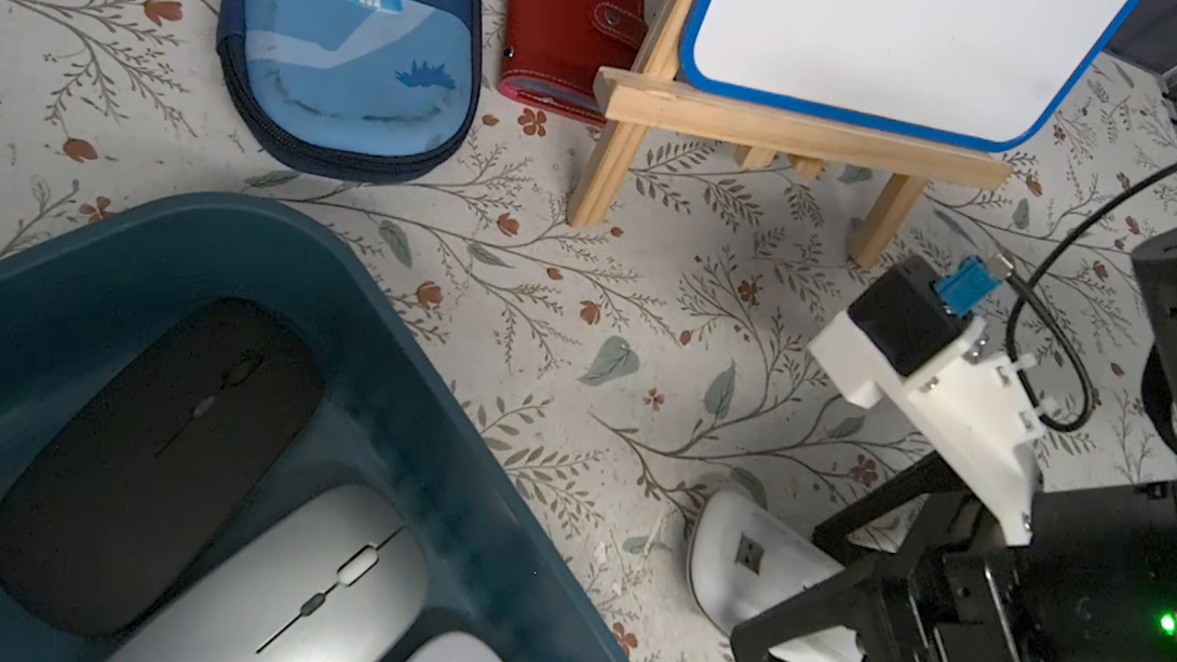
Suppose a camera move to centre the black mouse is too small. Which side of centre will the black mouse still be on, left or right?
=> Left
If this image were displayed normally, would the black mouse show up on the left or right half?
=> Left
